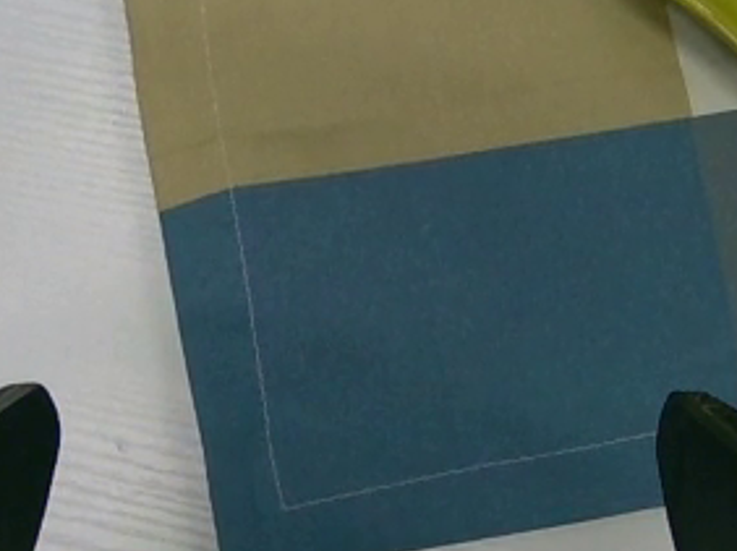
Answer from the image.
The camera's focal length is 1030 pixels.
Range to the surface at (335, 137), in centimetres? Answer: 29.0 centimetres
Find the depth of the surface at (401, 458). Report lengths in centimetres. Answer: 29.1 centimetres
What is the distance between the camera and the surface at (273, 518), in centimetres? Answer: 28.9 centimetres
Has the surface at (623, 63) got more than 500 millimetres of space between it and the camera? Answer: no
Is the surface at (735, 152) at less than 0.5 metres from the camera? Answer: yes
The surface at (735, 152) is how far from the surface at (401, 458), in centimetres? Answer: 13.2 centimetres
